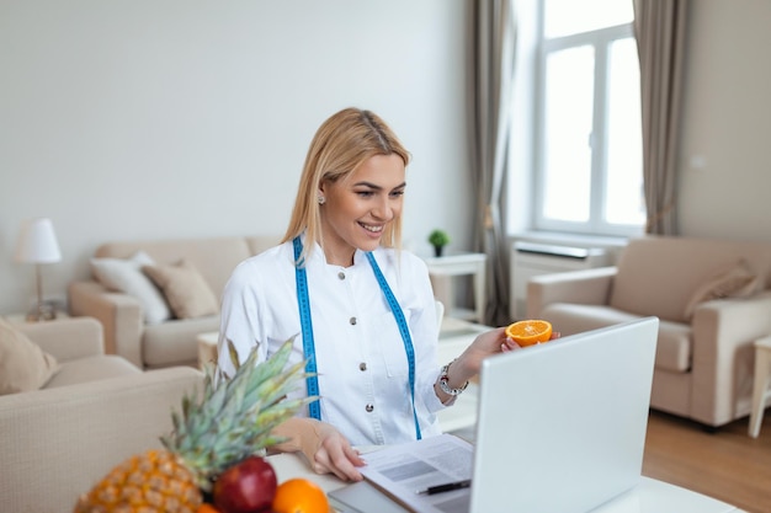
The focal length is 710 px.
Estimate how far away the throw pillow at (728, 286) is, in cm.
351.4
